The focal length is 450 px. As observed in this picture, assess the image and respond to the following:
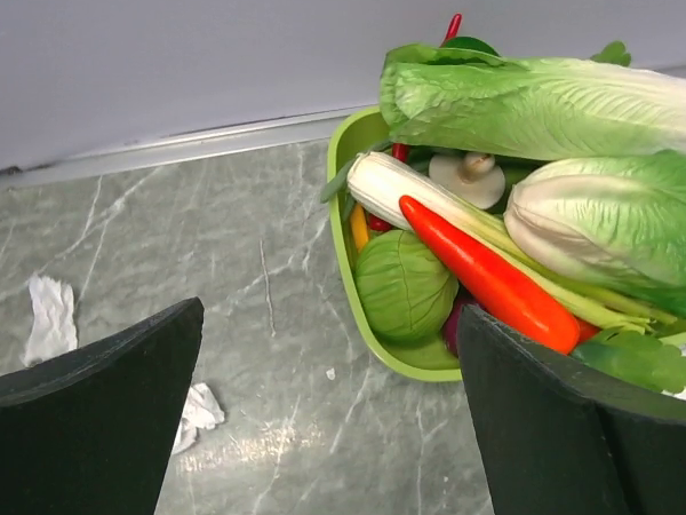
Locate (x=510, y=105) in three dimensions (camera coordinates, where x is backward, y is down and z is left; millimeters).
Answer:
(-335, -114, -126)

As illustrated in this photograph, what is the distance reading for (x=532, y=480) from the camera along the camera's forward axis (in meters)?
0.087

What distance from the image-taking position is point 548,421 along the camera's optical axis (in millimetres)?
81

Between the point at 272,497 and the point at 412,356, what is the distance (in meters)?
0.171

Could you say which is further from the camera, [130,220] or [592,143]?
[130,220]

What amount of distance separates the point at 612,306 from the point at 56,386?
41.6 centimetres

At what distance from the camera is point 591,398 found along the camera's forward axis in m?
0.073

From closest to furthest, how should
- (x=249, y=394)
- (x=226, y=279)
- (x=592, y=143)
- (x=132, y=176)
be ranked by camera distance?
(x=592, y=143) < (x=249, y=394) < (x=226, y=279) < (x=132, y=176)

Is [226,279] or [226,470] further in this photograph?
[226,279]

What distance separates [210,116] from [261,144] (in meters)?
0.064

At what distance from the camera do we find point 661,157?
0.353 m

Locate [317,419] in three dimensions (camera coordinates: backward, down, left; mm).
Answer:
(-403, 146, 23)

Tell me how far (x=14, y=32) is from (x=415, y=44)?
342 mm

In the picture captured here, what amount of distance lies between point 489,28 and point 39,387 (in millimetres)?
535

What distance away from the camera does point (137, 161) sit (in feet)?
1.691

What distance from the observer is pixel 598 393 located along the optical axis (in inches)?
3.06

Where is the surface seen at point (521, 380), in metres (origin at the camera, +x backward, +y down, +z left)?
(-0.093, 0.026, -0.038)

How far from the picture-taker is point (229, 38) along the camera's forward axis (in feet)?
1.417

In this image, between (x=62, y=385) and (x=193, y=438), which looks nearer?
(x=62, y=385)

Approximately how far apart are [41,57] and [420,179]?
1.188 ft

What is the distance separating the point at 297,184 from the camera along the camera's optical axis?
0.507 m

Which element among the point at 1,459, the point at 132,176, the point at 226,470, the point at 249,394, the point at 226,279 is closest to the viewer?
the point at 1,459

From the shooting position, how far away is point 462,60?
13.72 inches
